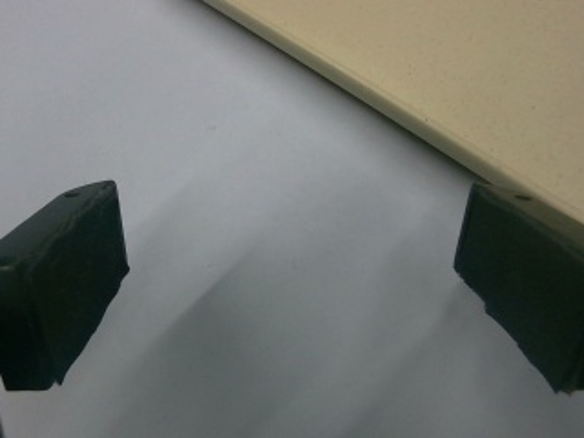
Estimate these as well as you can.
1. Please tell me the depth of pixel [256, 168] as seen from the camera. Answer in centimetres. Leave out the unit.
13.3
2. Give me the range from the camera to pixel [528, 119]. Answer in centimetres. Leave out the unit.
12.8
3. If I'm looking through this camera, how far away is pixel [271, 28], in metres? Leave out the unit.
0.149
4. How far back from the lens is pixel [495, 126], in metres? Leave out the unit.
0.128
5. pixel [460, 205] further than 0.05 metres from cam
yes
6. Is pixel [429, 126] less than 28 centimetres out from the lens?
yes
